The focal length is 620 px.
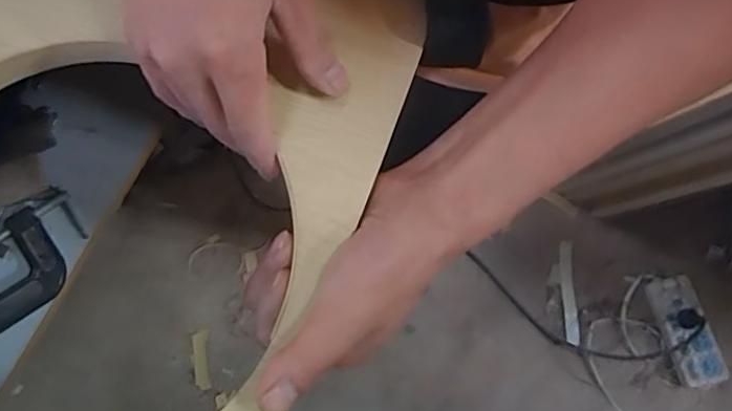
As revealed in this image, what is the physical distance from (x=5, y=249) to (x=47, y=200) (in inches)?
3.14

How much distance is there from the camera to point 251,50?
0.267 m

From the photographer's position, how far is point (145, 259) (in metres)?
1.178

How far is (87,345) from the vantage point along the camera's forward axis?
3.682ft

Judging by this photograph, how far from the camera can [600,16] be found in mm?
281

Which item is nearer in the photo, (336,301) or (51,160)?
(336,301)

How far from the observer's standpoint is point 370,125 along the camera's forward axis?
12.52 inches

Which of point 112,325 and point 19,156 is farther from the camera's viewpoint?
point 112,325

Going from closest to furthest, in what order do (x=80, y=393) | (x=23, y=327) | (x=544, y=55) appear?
(x=544, y=55) → (x=23, y=327) → (x=80, y=393)

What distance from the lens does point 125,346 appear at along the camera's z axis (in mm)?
1151

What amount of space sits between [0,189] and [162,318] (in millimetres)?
563

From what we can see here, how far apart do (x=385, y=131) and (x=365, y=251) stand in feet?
0.219

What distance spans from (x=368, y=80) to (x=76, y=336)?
1.009 metres

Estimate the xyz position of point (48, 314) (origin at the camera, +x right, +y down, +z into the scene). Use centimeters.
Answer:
(-36.3, 12.5, 67.9)

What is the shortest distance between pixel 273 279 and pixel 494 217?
4.37 inches

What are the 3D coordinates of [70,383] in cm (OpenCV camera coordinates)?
(-54.3, 32.7, 110.0)

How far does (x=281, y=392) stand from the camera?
26.4cm

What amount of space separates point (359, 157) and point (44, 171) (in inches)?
20.91

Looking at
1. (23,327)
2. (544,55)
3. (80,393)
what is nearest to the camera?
(544,55)

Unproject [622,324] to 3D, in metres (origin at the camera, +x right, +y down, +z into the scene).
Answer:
(0.476, 0.221, 1.222)

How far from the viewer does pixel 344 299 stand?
11.09 inches

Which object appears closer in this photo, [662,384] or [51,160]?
[51,160]

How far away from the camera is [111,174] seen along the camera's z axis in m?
0.721
